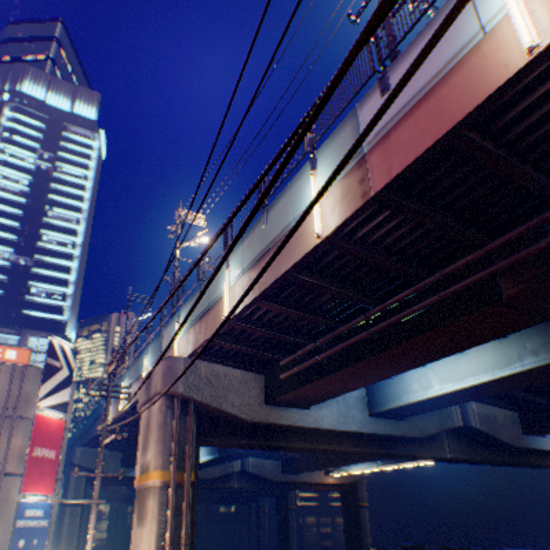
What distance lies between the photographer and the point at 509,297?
32.5ft

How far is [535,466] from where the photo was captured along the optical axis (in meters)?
28.1

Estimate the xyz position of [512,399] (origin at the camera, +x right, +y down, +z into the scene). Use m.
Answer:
(13.20, 7.07, 25.06)

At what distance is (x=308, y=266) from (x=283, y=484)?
4033 centimetres

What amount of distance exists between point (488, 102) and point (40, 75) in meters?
78.4

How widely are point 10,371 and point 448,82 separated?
83.7ft

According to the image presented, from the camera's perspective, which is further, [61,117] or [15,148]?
[61,117]

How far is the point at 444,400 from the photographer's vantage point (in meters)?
18.1

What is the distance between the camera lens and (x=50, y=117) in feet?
218

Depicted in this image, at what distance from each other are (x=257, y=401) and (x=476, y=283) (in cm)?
1018

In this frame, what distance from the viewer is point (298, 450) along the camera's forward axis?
65.2 ft

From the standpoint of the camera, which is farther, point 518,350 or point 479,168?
point 518,350

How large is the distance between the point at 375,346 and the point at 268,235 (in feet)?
14.8

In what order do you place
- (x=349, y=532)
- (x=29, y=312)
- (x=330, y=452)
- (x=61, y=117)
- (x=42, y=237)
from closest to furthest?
(x=330, y=452) → (x=349, y=532) → (x=29, y=312) → (x=42, y=237) → (x=61, y=117)

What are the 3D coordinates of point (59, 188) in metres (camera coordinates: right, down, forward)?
(-30.52, -12.01, 61.89)

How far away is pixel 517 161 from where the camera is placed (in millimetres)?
8724

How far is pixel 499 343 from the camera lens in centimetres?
1562

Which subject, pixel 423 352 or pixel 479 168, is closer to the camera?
pixel 479 168

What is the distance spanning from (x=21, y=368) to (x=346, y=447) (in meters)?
18.6

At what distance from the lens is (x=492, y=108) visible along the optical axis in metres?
7.79

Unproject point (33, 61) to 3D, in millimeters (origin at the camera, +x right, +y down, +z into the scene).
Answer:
(-42645, -37128, 78915)

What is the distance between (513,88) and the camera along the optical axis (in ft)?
24.7

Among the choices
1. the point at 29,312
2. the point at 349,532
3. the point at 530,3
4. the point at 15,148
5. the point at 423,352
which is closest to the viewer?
the point at 530,3
